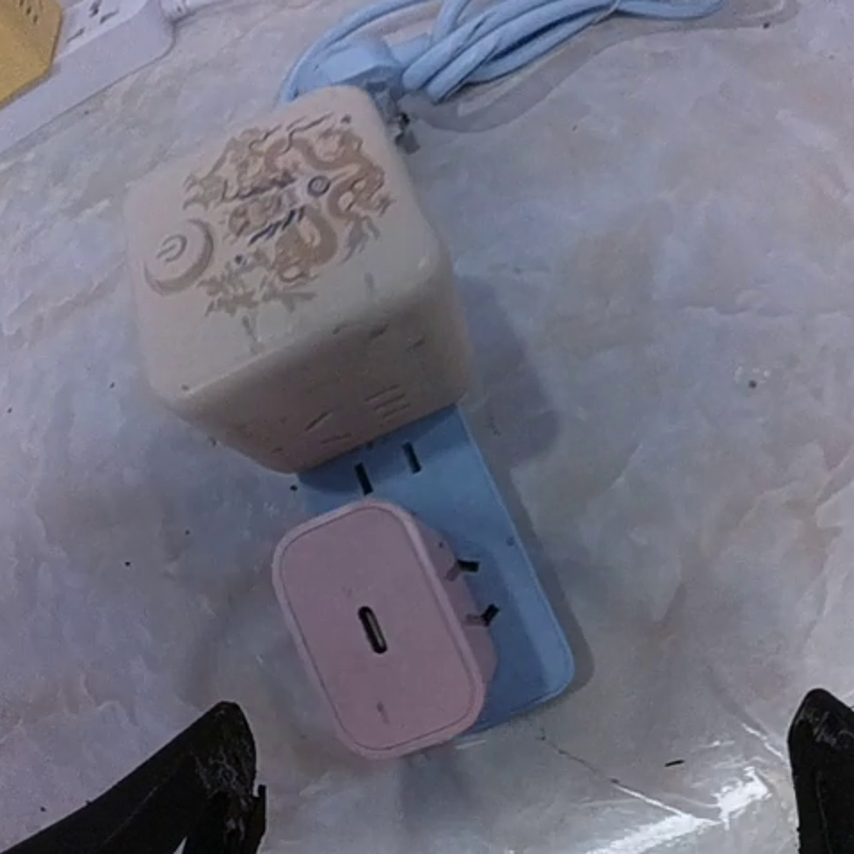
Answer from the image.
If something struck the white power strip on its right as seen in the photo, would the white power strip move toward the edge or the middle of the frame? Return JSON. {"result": "the edge"}
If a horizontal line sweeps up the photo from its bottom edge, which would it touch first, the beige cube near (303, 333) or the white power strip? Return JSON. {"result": "the beige cube"}
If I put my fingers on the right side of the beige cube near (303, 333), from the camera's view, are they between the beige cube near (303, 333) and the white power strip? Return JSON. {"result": "no"}
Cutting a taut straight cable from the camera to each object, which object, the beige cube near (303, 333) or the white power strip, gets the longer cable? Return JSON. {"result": "the white power strip"}
